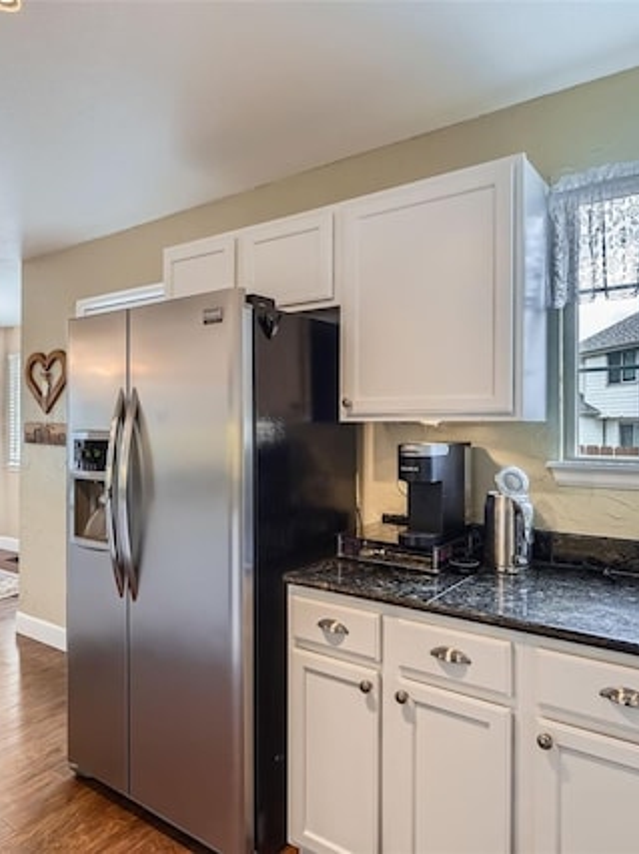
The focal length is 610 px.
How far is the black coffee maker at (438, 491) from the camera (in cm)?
191.9
